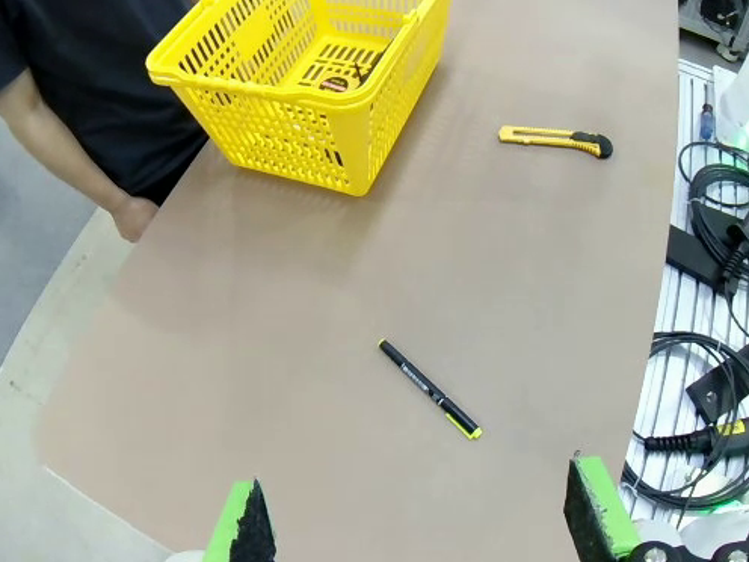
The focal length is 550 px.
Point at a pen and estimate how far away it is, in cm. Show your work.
Pixel: (455, 414)
Endpoints: (381, 340), (477, 436)
Span in the image = √((477 − 381)² + (436 − 340)²) = 136 px
Real span ≈ 13.3 cm
Depth = focal length × real span / span in the image = 550 × 13.3 / 136 = 53.8 cm
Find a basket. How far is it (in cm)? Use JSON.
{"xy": [304, 65], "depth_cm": 72.9}
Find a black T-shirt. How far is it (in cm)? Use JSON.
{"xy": [76, 14], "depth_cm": 57.0}
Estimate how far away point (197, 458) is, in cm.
50.7
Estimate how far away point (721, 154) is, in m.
0.805
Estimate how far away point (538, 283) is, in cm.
56.0
